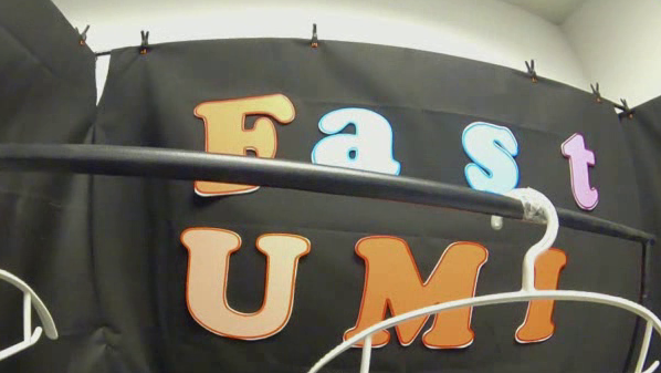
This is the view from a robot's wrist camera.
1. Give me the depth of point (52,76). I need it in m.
0.698 m
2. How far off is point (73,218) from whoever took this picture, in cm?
77.0 cm
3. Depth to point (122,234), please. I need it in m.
0.879 m
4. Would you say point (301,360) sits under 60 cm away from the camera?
no
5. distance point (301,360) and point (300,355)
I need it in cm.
1.5 cm
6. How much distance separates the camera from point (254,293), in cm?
85.4 cm
